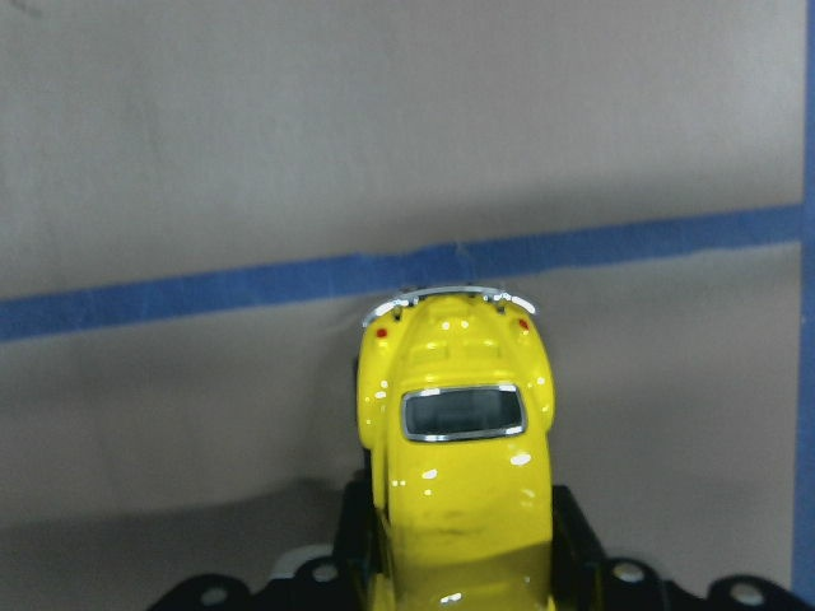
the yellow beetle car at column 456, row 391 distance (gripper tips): 0.047 m
